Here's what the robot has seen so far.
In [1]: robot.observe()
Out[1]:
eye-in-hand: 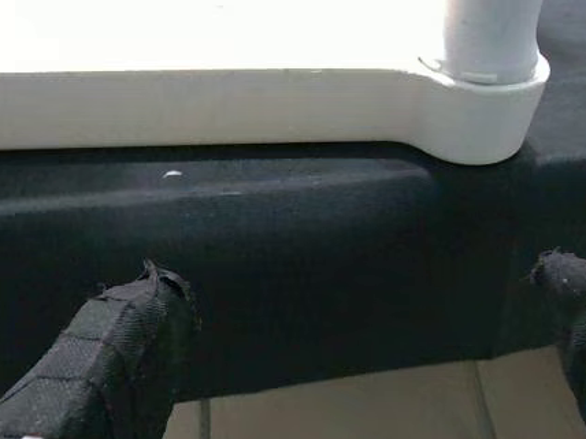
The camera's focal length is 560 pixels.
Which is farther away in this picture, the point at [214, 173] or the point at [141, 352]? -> the point at [214, 173]
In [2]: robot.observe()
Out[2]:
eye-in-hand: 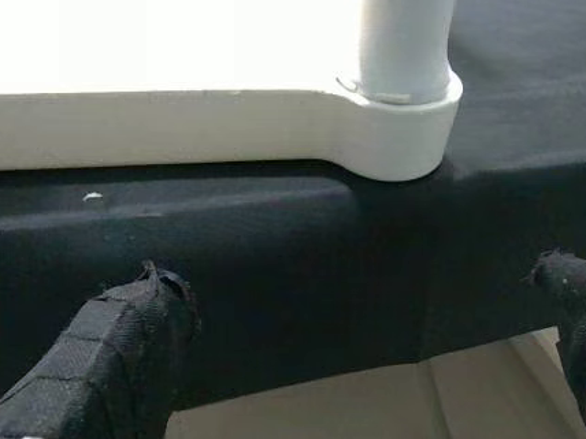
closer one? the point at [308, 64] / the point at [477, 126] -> the point at [308, 64]
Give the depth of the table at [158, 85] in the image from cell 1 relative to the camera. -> roughly 20.8 cm
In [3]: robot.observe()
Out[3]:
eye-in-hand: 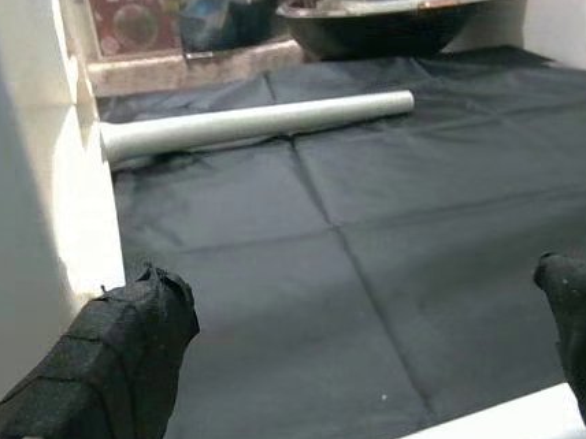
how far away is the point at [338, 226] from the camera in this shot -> roughly 44.0 cm
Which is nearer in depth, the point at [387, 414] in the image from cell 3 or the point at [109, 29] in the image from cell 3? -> the point at [387, 414] in the image from cell 3
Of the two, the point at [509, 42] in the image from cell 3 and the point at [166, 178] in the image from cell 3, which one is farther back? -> the point at [509, 42] in the image from cell 3
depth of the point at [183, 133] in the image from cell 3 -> roughly 61.0 cm
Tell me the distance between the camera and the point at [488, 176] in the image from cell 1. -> roughly 21.3 cm
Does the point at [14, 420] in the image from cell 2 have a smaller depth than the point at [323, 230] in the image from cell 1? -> yes
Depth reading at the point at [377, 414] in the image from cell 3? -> roughly 26.1 cm
